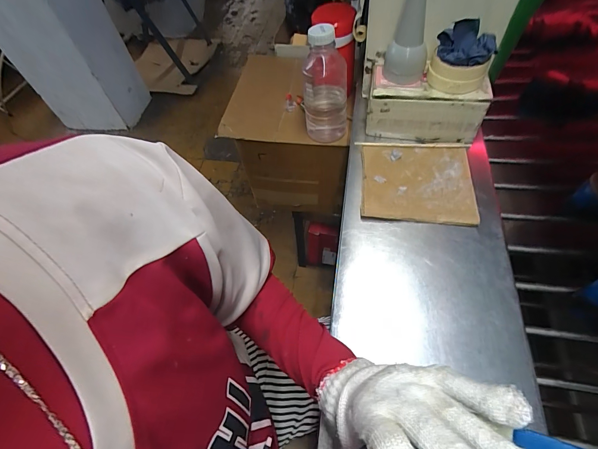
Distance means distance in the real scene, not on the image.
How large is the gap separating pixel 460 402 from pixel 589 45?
101.8cm

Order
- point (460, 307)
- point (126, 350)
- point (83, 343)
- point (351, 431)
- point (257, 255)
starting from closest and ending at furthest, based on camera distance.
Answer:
point (83, 343)
point (126, 350)
point (351, 431)
point (257, 255)
point (460, 307)

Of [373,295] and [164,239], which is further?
[373,295]

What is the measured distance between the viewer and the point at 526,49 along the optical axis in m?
0.82

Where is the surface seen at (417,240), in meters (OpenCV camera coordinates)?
(0.177, 0.024, 0.480)

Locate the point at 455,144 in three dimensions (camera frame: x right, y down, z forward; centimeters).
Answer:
(27.8, -14.2, 57.3)

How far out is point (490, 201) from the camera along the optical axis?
0.52 meters

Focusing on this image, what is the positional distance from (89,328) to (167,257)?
0.06 meters

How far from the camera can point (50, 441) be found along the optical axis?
14.3cm

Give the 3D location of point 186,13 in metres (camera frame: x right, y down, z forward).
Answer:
(-0.821, -1.533, 2.354)

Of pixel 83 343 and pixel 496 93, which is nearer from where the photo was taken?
pixel 83 343

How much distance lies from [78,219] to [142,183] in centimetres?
4.2

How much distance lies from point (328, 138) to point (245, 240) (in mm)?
483

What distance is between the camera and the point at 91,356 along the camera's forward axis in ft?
0.53

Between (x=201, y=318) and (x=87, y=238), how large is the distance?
10.0 centimetres

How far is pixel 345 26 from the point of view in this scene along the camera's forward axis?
2.160ft

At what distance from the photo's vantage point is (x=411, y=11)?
53.1 centimetres

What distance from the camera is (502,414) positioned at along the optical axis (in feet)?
0.63

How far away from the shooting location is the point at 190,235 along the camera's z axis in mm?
224

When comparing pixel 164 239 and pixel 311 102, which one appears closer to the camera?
pixel 164 239

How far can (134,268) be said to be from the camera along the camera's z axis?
0.630ft

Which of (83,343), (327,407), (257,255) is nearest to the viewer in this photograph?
(83,343)

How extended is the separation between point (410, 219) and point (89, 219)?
17.05 inches
